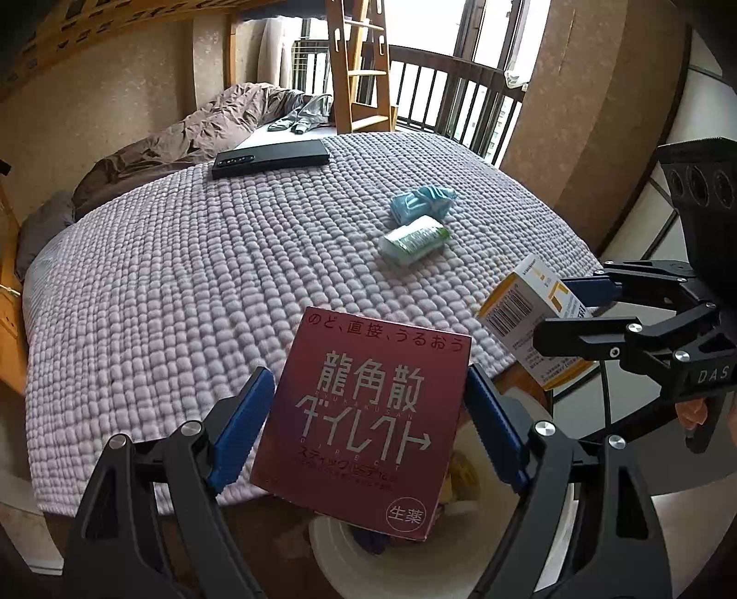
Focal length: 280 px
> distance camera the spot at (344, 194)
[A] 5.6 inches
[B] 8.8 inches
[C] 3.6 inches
[B] 8.8 inches
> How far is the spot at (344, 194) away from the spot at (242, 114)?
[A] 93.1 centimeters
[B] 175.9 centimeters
[B] 175.9 centimeters
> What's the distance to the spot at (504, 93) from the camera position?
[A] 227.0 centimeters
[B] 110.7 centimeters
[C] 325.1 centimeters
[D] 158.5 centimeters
[B] 110.7 centimeters
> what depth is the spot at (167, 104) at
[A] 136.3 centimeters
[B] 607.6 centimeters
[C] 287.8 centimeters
[A] 136.3 centimeters
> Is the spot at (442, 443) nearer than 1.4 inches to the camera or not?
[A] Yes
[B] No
[B] No
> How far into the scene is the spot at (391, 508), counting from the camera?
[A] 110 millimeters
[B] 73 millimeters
[B] 73 millimeters
